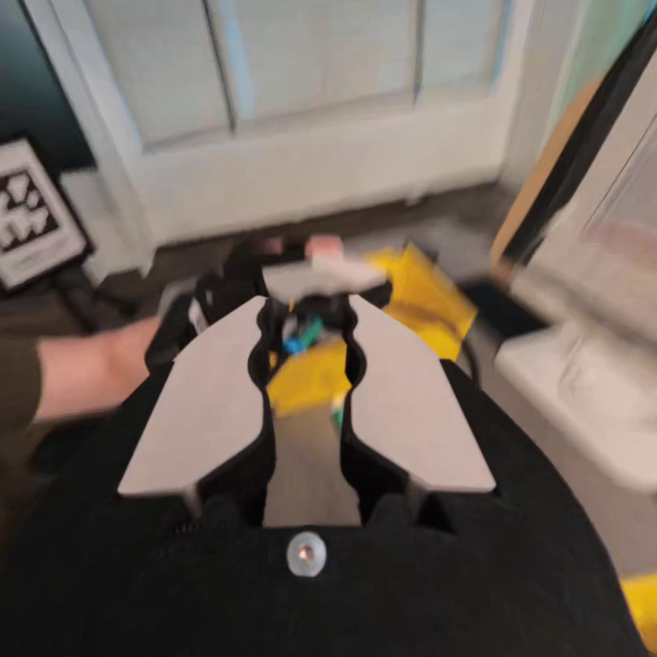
* **the spot at pixel (330, 14) distance from lens (cm):** 233
* **camera proximity the spot at pixel (356, 366) vs the spot at pixel (498, 136):** spot at pixel (356, 366)
* **farther one between the spot at pixel (418, 111) and the spot at pixel (86, 195):** spot at pixel (418, 111)
* **line length the spot at pixel (356, 366) to the spot at pixel (538, 64) (cm):** 376
